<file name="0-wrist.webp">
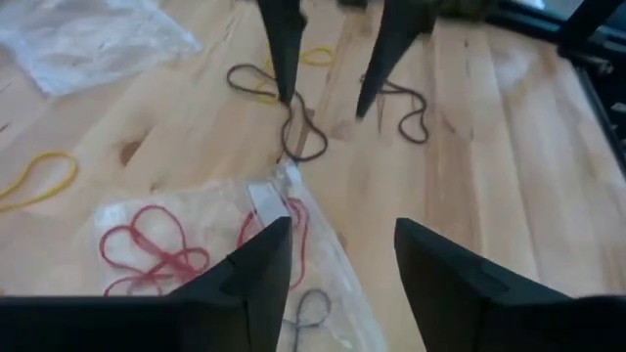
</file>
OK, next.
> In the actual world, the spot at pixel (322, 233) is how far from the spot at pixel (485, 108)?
11.0 in
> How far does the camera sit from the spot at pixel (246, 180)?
10.5 in
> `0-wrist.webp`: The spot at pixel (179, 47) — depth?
13.5 in
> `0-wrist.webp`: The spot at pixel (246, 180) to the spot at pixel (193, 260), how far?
3.0 in
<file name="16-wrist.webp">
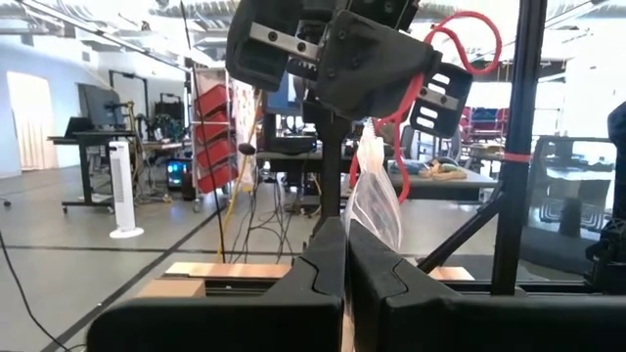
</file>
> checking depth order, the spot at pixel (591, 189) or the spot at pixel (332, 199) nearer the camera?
the spot at pixel (332, 199)
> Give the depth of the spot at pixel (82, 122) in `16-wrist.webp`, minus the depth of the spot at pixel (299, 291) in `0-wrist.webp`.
136.0 in
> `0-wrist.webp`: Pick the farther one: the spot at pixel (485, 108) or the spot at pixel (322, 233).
the spot at pixel (485, 108)
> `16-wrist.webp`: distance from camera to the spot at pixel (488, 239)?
123.1 in
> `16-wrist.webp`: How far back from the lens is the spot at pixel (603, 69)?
162.3 in
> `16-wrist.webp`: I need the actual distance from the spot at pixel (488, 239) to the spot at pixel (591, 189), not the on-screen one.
50.9 in
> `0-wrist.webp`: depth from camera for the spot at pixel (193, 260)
8.7 in
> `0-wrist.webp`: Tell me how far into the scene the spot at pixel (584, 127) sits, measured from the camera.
16.0 in
